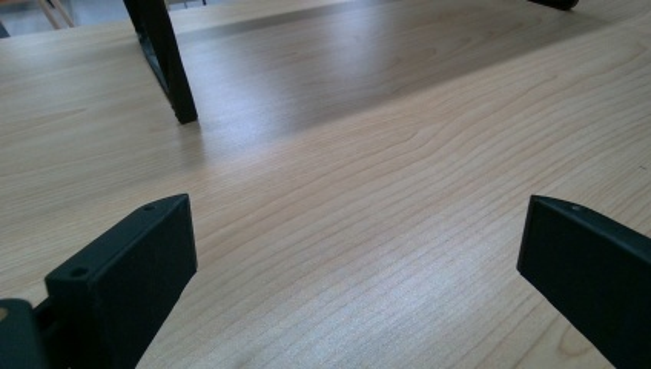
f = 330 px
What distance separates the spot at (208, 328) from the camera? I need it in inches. 6.4
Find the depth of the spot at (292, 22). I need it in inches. 18.4
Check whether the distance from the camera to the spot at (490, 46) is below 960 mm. yes
